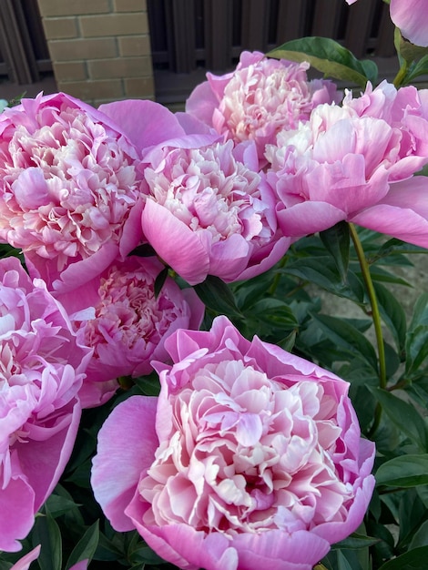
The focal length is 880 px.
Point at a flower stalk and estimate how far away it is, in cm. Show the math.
Location: (373, 316)
Edges: (353, 225), (373, 432)
Size in the image = √((373 - 353)² + (432 - 225)²) = 208 px
True size ≈ 15.2 cm
Depth = focal length · true size / size in the image = 880 · 15.2 / 208 = 64.3 cm
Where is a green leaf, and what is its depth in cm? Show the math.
Location: (328, 59)
Edges: (276, 47), (377, 75)
Size in the image = √((377 - 276)² + (75 - 47)²) = 105 px
True size ≈ 8.4 cm
Depth = focal length · true size / size in the image = 880 · 8.4 / 105 = 70.4 cm
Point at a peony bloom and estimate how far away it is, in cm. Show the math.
Location: (259, 99)
Edges: (186, 110), (335, 86)
Size in the image = √((335 - 186)² + (110 - 86)²) = 151 px
True size ≈ 11.6 cm
Depth = focal length · true size / size in the image = 880 · 11.6 / 151 = 67.6 cm
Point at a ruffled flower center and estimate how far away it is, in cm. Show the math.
Location: (249, 455)
Edges: (150, 466), (341, 448)
Size in the image = √((341 - 150)² + (466 - 448)²) = 192 px
True size ≈ 10.3 cm
Depth = focal length · true size / size in the image = 880 · 10.3 / 192 = 47.2 cm
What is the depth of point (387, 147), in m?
0.547
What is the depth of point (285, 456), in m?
0.467
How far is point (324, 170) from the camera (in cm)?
53.2
